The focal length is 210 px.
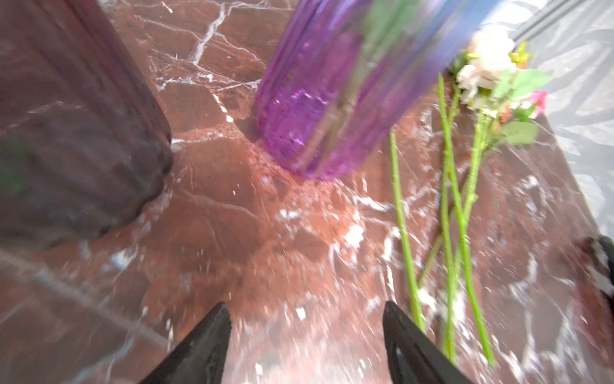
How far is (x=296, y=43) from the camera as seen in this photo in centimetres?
12.2

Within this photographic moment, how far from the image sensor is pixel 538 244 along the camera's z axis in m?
0.32

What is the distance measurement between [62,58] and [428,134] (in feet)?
1.08

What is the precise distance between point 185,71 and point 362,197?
0.633 feet

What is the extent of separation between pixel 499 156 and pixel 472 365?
292 mm

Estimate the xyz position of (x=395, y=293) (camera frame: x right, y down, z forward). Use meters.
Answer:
(0.083, 0.090, 0.201)

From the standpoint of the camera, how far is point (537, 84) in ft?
1.01

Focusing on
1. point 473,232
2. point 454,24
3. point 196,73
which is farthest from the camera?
point 473,232

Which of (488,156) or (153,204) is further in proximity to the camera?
(488,156)

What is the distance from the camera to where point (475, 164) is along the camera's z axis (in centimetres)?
27.4

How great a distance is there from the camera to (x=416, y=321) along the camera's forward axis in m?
0.20

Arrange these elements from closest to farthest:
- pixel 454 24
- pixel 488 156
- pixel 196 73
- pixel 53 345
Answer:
pixel 454 24 < pixel 53 345 < pixel 196 73 < pixel 488 156

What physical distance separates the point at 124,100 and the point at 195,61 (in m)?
0.12

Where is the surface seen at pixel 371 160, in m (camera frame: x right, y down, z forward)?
(0.072, -0.031, 0.237)

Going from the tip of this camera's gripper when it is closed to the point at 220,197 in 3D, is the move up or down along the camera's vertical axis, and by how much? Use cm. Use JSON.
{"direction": "up", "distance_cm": 4.7}

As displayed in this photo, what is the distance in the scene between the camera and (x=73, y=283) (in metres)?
0.12

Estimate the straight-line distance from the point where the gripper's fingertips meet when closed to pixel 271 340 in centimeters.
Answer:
7.9

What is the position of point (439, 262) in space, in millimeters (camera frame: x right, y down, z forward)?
(145, 72, 234)

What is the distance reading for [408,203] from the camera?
0.788 ft

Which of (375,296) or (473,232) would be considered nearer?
(375,296)

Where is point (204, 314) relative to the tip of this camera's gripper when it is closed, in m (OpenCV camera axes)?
(-0.066, 0.025, 0.048)

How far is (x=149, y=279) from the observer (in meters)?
0.14

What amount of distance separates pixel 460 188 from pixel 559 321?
0.695 ft

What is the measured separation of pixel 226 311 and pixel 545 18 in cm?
84.1

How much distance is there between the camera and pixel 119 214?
0.413ft

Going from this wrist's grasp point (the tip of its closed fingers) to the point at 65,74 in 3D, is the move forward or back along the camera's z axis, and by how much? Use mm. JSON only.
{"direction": "back", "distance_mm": 28}
